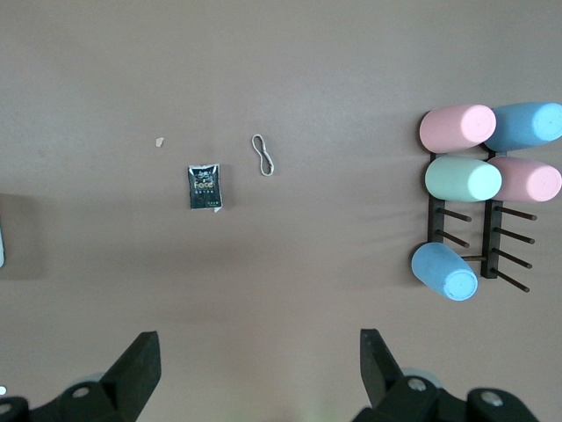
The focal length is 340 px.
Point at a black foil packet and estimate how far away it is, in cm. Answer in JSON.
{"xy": [205, 188], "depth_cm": 58.7}
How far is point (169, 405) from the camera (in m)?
0.685
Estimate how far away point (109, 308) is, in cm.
64.6
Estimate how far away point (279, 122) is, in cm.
59.0
